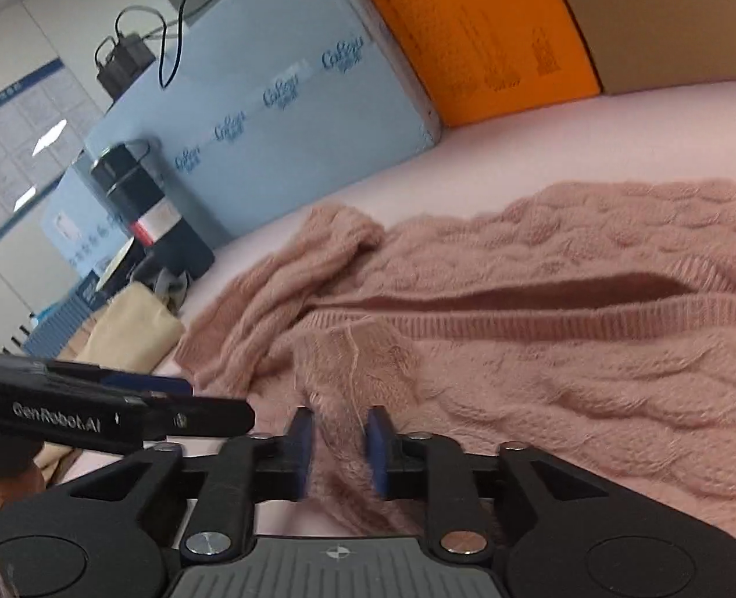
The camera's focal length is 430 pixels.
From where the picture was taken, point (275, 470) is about 9 centimeters away.
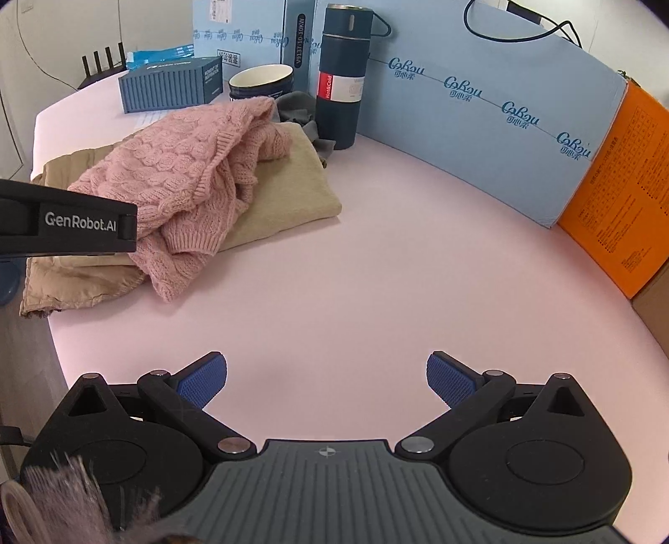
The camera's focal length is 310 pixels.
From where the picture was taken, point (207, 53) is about 71 centimeters away.
